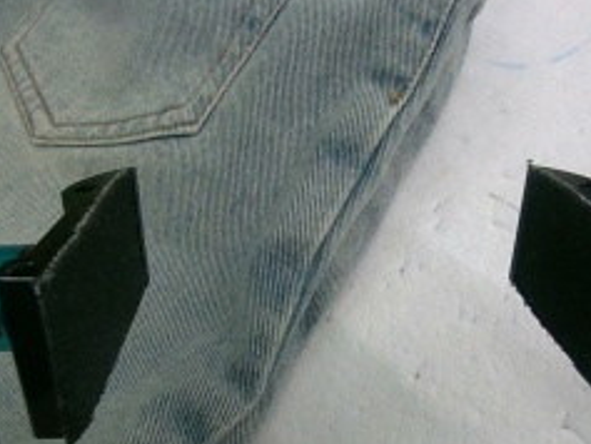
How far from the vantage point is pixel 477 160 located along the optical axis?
0.634 feet

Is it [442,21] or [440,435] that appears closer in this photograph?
[440,435]

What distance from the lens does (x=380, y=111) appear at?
0.16m

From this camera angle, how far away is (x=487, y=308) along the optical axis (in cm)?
15.8

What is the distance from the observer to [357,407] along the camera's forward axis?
0.14m

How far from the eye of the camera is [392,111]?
15.8 cm

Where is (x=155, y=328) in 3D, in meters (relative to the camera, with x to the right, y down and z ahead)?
(-0.039, 0.030, 0.150)

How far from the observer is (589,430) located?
0.446ft

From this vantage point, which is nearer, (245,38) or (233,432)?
(233,432)

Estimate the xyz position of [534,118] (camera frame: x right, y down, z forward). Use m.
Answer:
(0.089, -0.039, 0.205)

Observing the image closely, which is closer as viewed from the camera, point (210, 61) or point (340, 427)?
point (340, 427)

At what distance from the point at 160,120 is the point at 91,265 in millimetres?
99

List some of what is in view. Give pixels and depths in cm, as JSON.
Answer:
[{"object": "shorts", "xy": [258, 183], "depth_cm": 16.2}]

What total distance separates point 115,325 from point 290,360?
0.07m

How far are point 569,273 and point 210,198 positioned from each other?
10.3cm

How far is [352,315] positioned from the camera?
15.8 cm

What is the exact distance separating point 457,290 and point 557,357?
0.03 m

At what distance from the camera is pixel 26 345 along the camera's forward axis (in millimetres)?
74
